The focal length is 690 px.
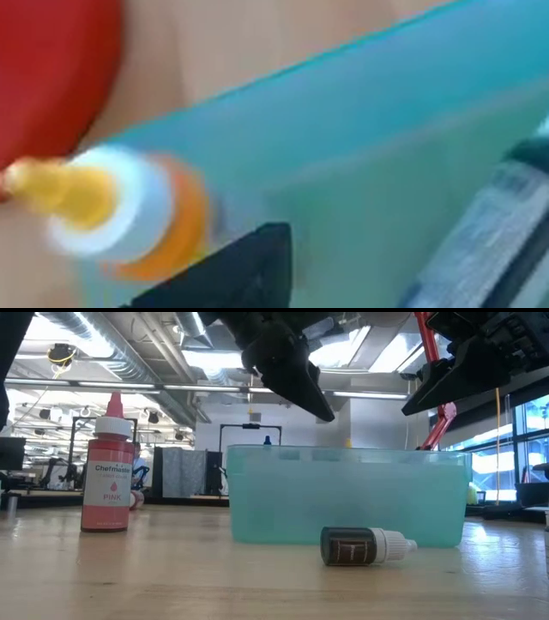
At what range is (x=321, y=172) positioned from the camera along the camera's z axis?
253 mm

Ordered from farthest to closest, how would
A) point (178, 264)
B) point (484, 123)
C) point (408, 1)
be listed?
point (408, 1)
point (484, 123)
point (178, 264)

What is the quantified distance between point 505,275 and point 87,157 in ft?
0.389

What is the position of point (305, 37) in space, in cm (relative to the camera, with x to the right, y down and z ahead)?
(1.3, -4.7, 27.3)

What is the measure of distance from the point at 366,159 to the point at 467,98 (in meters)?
0.043

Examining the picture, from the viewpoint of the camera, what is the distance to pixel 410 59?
9.94 inches

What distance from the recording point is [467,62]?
0.244m

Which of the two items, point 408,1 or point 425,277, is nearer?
point 425,277

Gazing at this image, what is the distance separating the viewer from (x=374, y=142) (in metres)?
0.249

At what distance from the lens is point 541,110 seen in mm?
228

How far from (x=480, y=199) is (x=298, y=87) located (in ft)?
0.295

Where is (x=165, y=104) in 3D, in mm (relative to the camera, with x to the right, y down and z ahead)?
(-43, -20, 289)

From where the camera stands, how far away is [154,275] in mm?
191

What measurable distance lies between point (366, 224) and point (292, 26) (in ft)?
0.287

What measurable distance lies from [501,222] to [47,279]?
18.0cm

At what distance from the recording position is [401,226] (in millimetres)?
236

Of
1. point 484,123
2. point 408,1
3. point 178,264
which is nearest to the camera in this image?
point 178,264

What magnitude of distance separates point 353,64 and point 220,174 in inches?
2.61

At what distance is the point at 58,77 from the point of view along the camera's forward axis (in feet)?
0.932

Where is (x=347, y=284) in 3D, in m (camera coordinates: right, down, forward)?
(0.026, 0.045, 0.239)

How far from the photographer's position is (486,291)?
193 mm

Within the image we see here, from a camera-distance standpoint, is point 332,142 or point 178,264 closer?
point 178,264

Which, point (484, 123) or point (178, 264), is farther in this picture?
point (484, 123)
